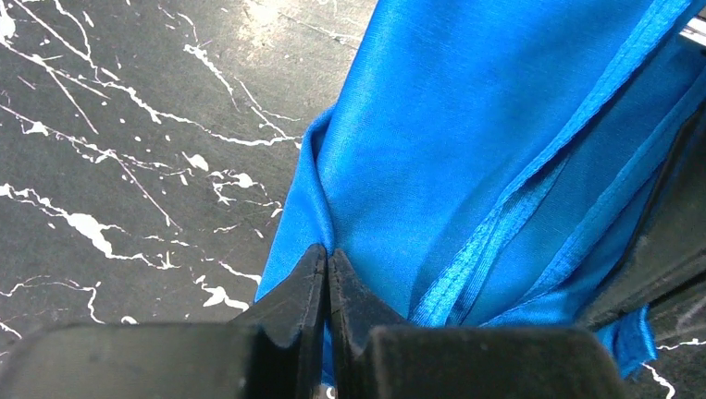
> What distance is the napkin near (x=465, y=148) from the camera at (millimetres)? Leave out the unit.
147
> i need the depth for the point at (x=292, y=69)
Give it in millimetres. Leave out the unit.
158
> What's the range from the camera to the point at (x=244, y=261) (millimetres)? Leave out the unit.
176
> how far away is the point at (x=234, y=151) from the camera in this shot
Give it in millimetres. Leave out the unit.
168
